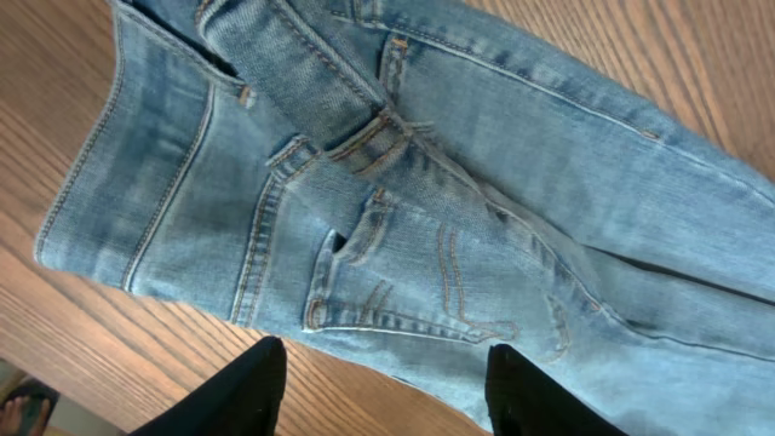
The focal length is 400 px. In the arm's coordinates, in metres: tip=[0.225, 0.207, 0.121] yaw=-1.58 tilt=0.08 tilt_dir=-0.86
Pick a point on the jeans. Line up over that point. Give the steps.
Jeans: pixel (367, 177)
Where the gripper would land: (374, 205)
Error right in the image ≈ -0.003 m
Error up in the image ≈ 0.013 m
Image right, in the arm's axes = (cos(yaw), sin(yaw)) = (cos(-1.58), sin(-1.58)) = (-0.009, -1.000)
Image up, in the arm's axes = (-sin(yaw), cos(yaw)) = (1.000, -0.009)
Move = error right * image right + error up * image up = -0.003 * (-0.009, -1.000) + 0.013 * (1.000, -0.009) = (0.013, 0.003) m
Target = tip + move = (0.225, 0.207) + (0.013, 0.003) = (0.238, 0.210) m
Length of the move = sqrt(0.013^2 + 0.003^2) = 0.013 m
Already lined up (within 0.02 m)? 0.013 < 0.02, so yes
